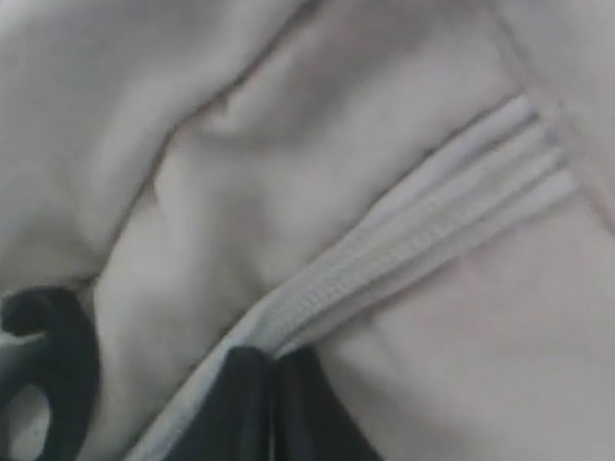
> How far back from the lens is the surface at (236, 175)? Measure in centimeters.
11.3 cm.
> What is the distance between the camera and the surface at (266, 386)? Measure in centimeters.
10.3 cm.
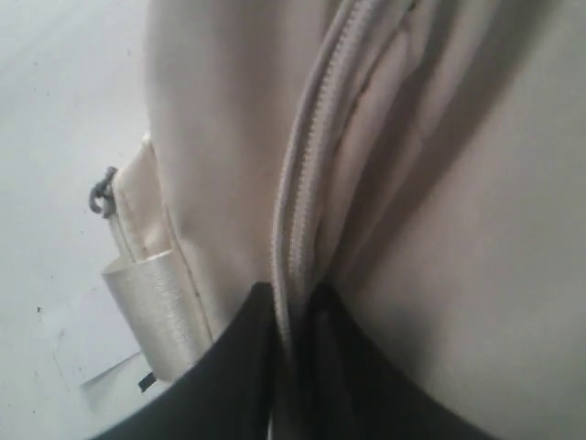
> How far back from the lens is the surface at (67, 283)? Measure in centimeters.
28.3 cm.
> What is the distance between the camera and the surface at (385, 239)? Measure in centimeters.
12.6 cm.
